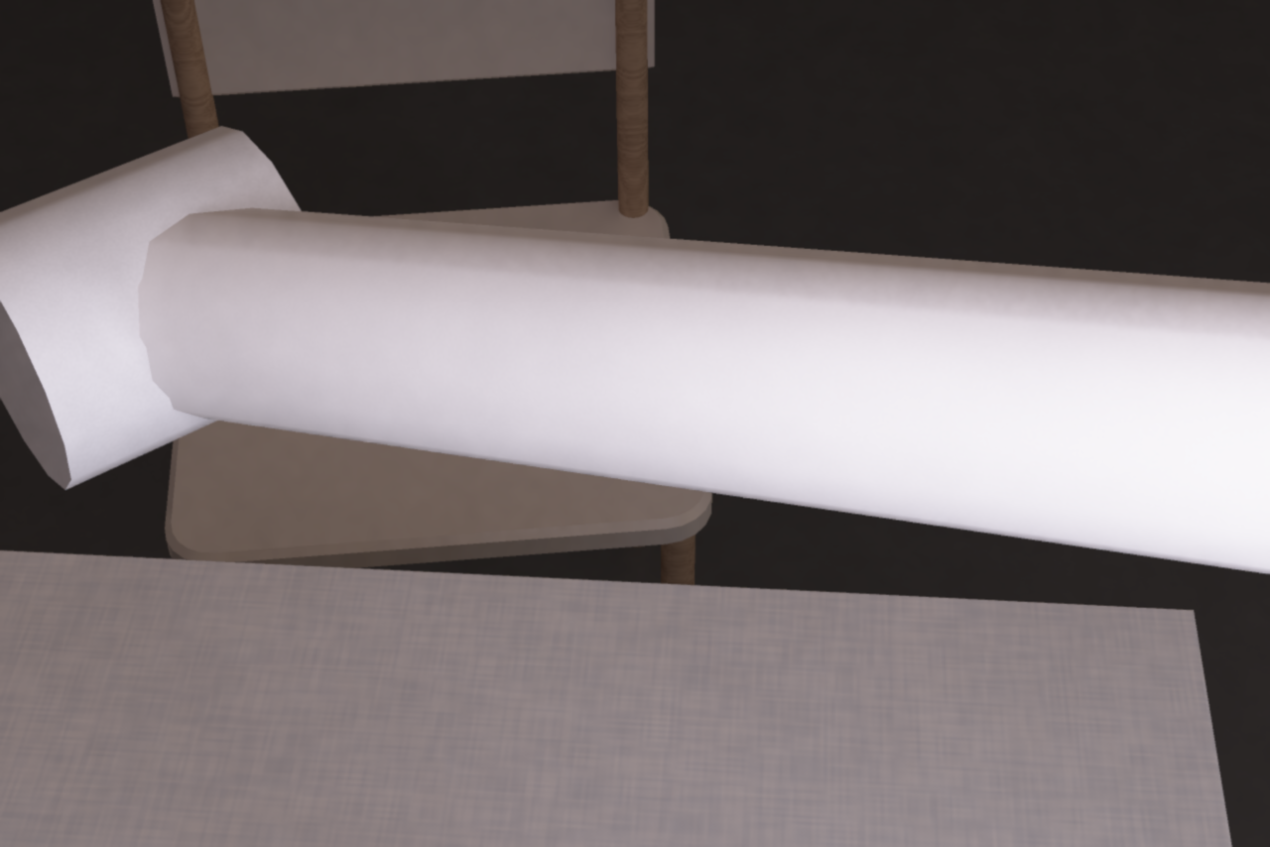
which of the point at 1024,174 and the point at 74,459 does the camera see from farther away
The point at 1024,174.
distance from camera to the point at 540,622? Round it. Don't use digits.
One hundred nine centimetres.
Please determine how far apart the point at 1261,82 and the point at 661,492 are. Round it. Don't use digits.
One hundred fifty-five centimetres.
